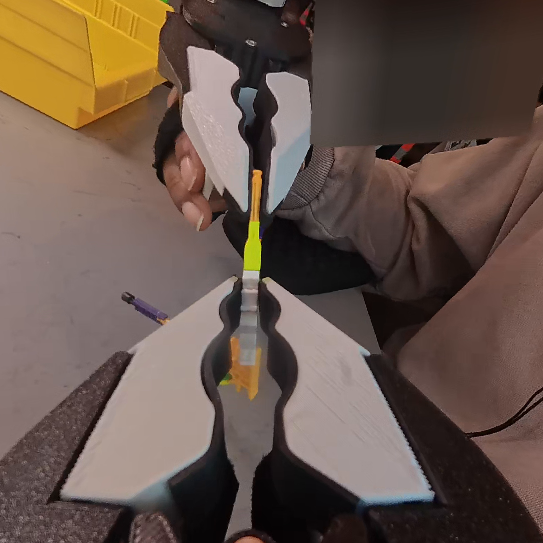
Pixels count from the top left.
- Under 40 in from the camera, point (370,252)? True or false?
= True
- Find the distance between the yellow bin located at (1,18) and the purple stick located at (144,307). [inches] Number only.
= 11.4
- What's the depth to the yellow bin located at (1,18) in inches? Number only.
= 13.5
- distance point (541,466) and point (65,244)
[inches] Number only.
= 13.1
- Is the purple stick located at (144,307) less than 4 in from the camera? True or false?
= False
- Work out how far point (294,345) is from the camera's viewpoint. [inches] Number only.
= 3.9
